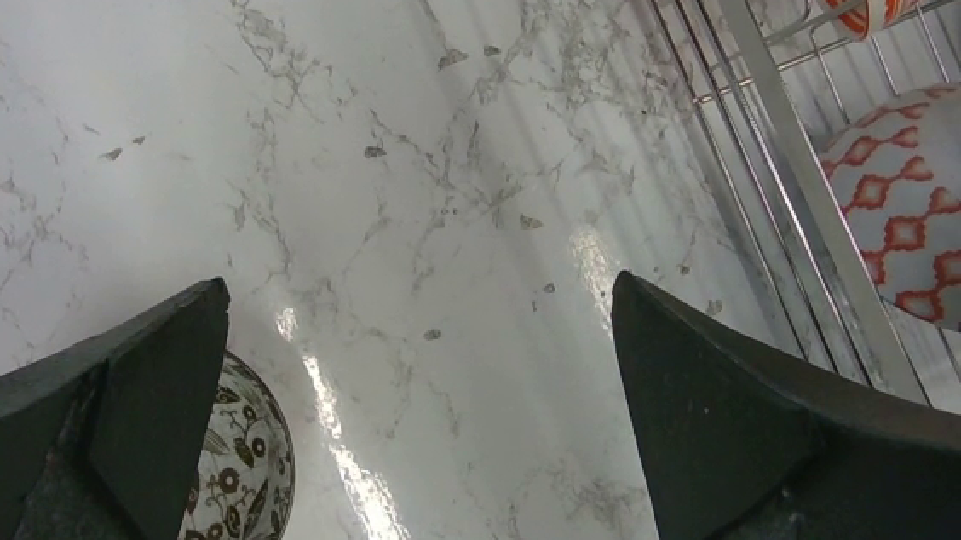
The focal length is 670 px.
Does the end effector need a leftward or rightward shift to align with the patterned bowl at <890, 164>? right
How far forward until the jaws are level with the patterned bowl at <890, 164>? 0.105 meters
